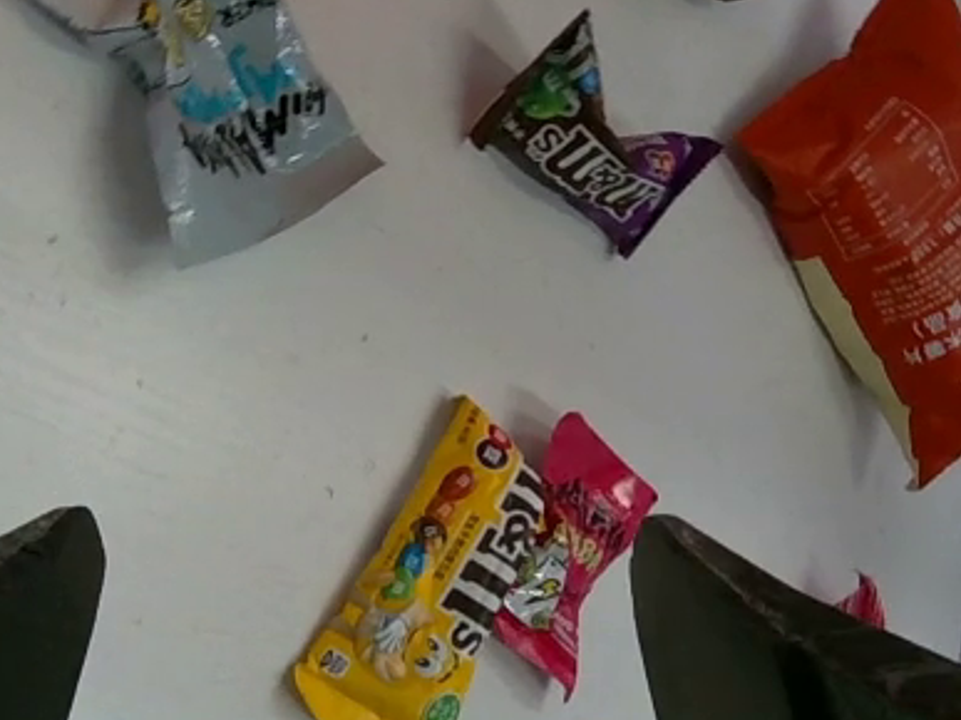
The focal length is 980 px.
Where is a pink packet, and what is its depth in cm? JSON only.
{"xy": [599, 500], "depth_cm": 41.3}
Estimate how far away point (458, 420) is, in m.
0.36
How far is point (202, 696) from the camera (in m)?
0.30
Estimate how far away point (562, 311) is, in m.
0.42
